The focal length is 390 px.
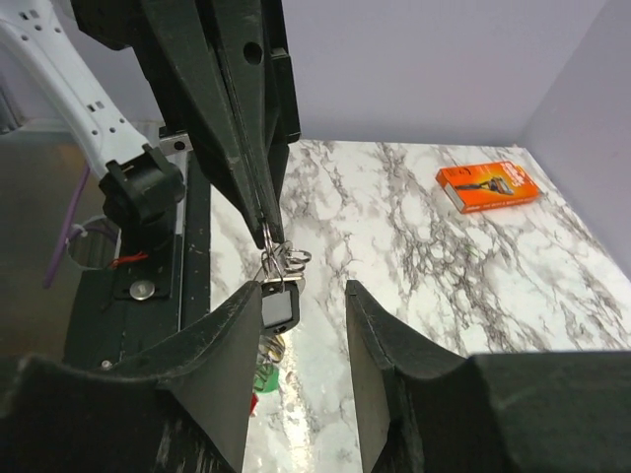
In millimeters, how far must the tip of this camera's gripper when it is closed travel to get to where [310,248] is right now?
450

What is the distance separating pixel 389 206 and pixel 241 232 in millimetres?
267

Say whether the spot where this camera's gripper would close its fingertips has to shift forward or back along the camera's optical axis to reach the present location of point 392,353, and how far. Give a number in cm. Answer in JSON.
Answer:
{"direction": "back", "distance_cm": 6.9}

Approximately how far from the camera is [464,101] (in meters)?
0.818

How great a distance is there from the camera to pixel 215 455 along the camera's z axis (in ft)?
0.261

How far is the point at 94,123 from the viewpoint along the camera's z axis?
42.4 centimetres

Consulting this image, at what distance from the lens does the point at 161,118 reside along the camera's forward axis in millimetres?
734

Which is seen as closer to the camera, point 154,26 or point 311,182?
point 154,26

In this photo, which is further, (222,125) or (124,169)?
(124,169)

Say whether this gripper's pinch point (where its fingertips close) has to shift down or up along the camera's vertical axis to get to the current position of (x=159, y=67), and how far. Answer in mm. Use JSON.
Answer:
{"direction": "up", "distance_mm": 97}

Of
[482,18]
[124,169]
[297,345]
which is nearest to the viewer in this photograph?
[124,169]

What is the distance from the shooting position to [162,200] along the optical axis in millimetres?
466

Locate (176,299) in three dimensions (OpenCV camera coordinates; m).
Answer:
(-0.185, 0.079, 0.507)

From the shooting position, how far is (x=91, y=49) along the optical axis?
616 millimetres

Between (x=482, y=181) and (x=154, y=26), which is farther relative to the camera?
(x=482, y=181)

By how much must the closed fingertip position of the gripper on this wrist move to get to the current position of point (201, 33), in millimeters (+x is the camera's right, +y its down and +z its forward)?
(-42, -104, 9)

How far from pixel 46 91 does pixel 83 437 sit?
0.484m

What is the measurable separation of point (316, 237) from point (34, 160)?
0.475 metres

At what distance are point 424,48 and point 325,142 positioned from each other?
9.81 inches

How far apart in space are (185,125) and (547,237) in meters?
0.712

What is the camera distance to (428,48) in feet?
2.327

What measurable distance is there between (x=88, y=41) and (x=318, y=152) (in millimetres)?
421

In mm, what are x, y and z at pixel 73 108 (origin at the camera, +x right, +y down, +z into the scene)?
(-264, -140, 413)

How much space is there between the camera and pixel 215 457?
0.261ft

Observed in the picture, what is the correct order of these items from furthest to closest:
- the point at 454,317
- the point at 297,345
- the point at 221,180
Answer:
1. the point at 454,317
2. the point at 297,345
3. the point at 221,180

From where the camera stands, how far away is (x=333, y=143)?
782 mm

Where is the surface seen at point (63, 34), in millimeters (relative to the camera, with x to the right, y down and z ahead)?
(-277, -222, 416)
